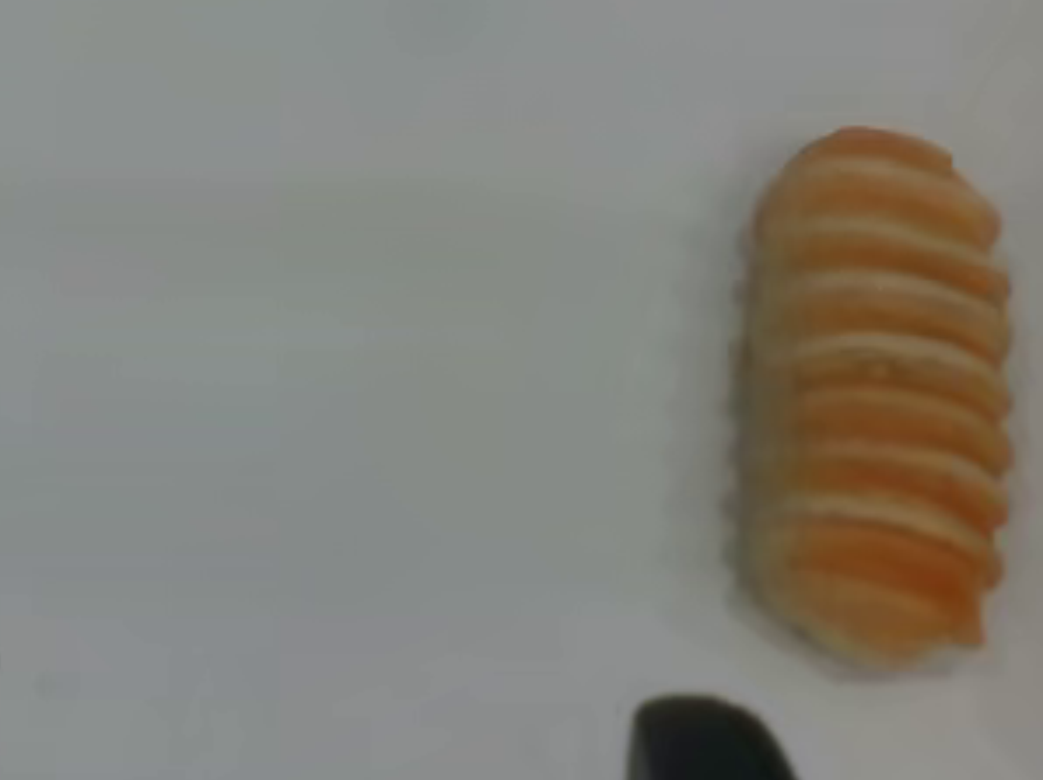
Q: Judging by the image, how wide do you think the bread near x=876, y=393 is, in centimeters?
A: 6.5cm
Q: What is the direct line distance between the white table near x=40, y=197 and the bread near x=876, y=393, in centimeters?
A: 22.5cm
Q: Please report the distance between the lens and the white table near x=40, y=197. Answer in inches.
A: 22.9in
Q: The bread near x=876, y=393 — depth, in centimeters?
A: 51.6cm
